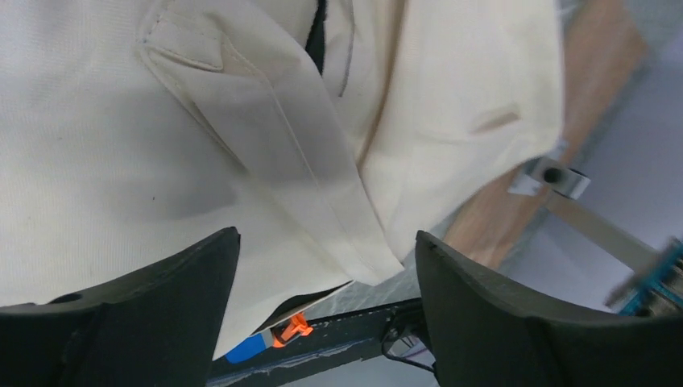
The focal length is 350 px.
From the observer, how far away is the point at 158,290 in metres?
0.084

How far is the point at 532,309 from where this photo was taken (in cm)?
6.8

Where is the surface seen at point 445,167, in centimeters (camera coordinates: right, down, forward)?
(7.0, -1.9, 23.0)

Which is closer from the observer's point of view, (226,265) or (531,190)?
(226,265)

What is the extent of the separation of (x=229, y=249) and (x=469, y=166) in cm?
18.6

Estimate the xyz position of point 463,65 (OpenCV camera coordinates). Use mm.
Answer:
(70, -74, 198)

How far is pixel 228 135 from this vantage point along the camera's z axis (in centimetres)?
14.2

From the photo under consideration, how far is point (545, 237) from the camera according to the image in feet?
2.466

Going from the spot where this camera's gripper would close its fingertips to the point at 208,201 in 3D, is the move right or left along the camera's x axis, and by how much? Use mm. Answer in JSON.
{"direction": "left", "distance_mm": 57}

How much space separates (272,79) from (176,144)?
4.8cm

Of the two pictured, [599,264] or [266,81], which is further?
[599,264]

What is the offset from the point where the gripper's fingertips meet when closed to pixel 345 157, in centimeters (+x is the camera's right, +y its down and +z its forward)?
(0.9, -3.6, 2.1)

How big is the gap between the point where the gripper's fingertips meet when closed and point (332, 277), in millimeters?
134

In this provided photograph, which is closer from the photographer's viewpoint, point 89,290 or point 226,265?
point 89,290

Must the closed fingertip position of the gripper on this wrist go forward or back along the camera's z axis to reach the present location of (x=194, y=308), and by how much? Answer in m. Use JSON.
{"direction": "back", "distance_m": 0.045}

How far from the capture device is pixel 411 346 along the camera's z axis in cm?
64.1

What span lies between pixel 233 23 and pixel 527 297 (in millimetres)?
125

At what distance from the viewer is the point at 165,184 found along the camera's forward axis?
150mm

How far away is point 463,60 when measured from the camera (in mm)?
196

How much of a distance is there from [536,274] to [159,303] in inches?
33.22

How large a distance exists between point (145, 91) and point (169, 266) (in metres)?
0.067

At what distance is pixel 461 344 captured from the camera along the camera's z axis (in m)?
0.092

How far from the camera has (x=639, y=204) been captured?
0.626m

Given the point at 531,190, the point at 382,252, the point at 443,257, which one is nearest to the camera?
the point at 443,257

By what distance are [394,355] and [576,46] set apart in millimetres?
552

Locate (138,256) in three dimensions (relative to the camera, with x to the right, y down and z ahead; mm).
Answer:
(-95, 29, 163)

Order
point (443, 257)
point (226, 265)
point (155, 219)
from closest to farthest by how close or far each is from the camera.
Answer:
point (443, 257) → point (226, 265) → point (155, 219)
